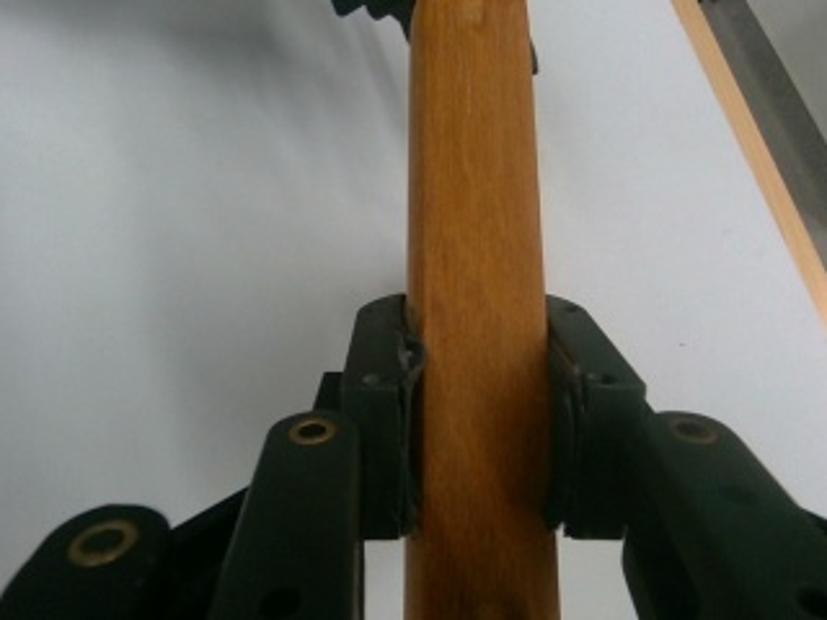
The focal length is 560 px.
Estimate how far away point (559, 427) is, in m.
0.086
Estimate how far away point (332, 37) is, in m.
0.318
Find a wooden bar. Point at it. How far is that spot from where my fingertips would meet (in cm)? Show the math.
Where the fingertips would meet: at (464, 342), depth ~ 11.2 cm
Wooden bar: at (474, 195), depth ~ 10.2 cm
Ahead = object depth - fingertip depth = 10.2 - 11.2 = -1.0 cm
Right of the fingertips ~ 0.1 cm
Down from the fingertips ~ -2.7 cm
Distance = sqrt(ahead**2 + right**2 + down**2) = sqrt((-1.0)**2 + 0.1**2 + (-2.7)**2) = 2.9 cm
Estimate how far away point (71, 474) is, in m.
0.215
